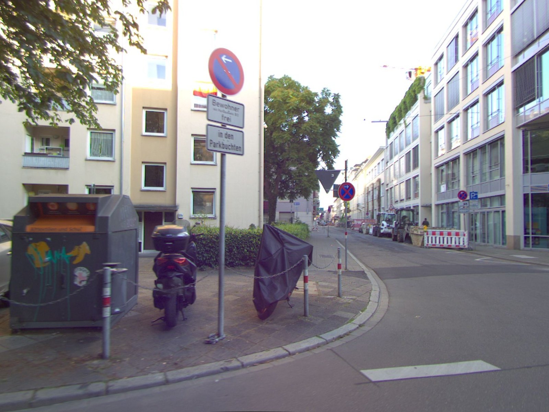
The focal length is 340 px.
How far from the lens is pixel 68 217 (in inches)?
178

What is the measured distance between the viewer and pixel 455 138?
27689 mm

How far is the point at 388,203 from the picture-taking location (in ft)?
148

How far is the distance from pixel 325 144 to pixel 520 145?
1190 cm

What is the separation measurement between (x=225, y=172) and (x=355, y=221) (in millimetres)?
47781

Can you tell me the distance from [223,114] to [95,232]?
2.19m

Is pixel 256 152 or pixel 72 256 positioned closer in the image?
pixel 72 256

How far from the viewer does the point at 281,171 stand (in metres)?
34.8

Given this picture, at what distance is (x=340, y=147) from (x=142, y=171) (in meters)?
19.3

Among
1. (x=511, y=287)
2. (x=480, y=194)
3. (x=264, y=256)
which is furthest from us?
(x=480, y=194)

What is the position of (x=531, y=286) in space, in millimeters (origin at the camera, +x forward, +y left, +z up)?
(7982, -5782, -1752)

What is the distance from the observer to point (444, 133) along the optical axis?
96.7 ft

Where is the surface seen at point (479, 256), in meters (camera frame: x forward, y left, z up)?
(14.35, -8.36, -2.01)

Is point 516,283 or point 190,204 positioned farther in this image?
point 190,204

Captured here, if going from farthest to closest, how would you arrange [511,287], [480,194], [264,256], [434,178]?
[434,178], [480,194], [511,287], [264,256]

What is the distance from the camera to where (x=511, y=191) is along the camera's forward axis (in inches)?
776

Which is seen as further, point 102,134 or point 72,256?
point 102,134

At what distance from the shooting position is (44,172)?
15796 millimetres

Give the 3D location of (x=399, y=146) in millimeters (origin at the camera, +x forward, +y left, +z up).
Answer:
(45652, -16415, 7552)

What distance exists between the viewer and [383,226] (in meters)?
34.4

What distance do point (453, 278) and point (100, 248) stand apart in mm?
8415

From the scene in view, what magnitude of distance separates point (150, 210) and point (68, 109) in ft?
35.7

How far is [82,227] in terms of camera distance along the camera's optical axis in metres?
4.23
